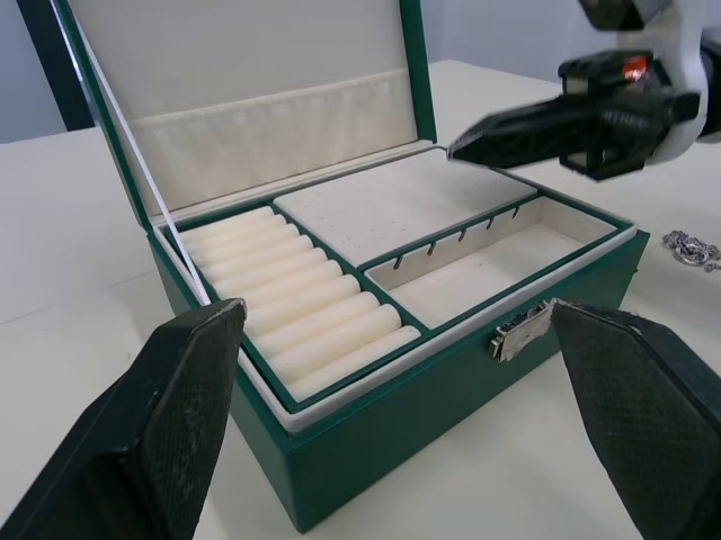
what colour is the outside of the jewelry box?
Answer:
dark green
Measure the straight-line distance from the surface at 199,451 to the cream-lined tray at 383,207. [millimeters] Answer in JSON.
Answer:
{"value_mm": 208}
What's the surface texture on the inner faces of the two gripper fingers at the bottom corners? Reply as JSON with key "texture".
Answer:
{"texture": "fine mesh-like grid"}
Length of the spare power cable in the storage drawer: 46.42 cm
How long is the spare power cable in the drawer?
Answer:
The spare power cable is 46.42 cm long.
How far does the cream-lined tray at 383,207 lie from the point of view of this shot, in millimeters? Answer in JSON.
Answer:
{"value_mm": 265}
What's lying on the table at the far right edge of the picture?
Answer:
It's a small bunched-up silver chain.
